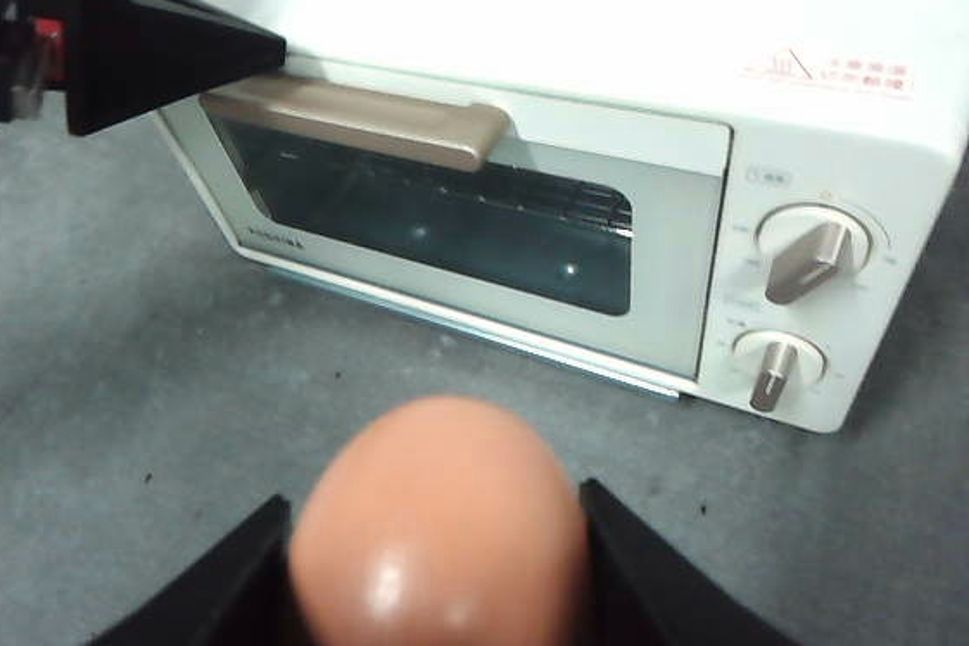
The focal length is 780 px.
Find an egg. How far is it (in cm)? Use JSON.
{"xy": [441, 544], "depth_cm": 8.8}
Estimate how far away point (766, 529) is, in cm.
36.4
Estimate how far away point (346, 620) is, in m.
0.087
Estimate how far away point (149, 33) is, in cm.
28.9
